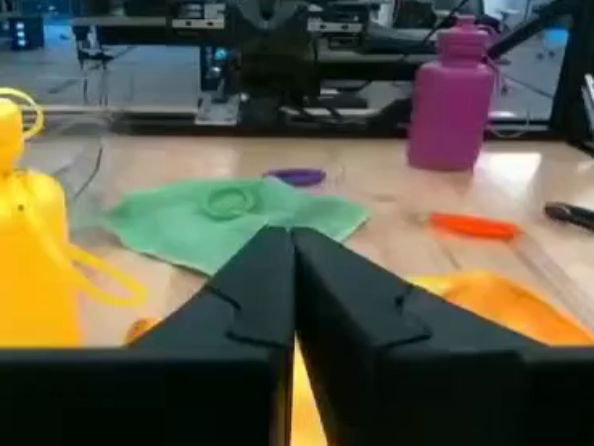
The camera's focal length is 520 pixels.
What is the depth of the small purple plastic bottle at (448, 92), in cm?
52.7
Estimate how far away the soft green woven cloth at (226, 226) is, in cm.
43.8
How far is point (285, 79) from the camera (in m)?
0.706
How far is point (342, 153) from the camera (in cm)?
62.9
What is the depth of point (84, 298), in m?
0.351
